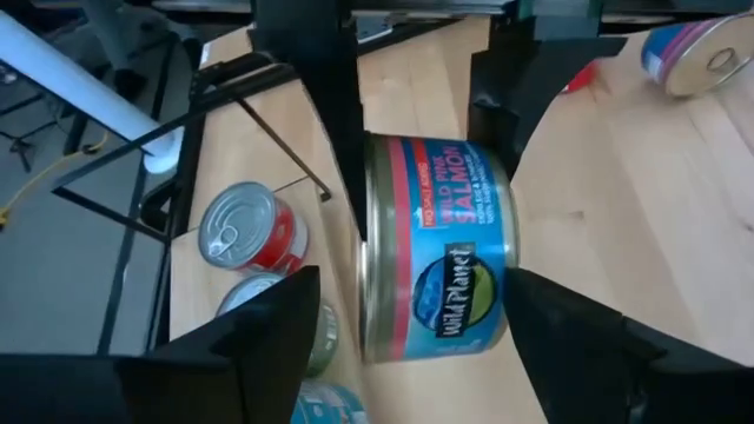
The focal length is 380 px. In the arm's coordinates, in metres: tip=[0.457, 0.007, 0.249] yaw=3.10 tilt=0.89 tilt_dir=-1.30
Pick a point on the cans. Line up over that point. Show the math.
Cans: pixel (242, 230)
Spot straight below the gripper: (415, 281)
Gap right in the picture ≈ -0.199 m
Gap up in the picture ≈ 0.114 m
Picture right, in the arm's axes = (cos(yaw), sin(yaw)) = (cos(3.10), sin(3.10)) = (-0.999, 0.042)
Picture up, in the arm's axes = (-sin(yaw), cos(yaw)) = (-0.042, -0.999)
Move = gap right × picture right + gap up × picture up = -0.199 × (-0.999, 0.042) + 0.114 × (-0.042, -0.999) = (0.194, -0.122) m
Target = tip + move = (0.457, 0.007) + (0.194, -0.122) = (0.651, -0.115) m
Length of the move = √(0.194² + (-0.122)²) = 0.229 m
Lined up before moving (within 0.02 m)? 0.229 ≥ 0.02, so no
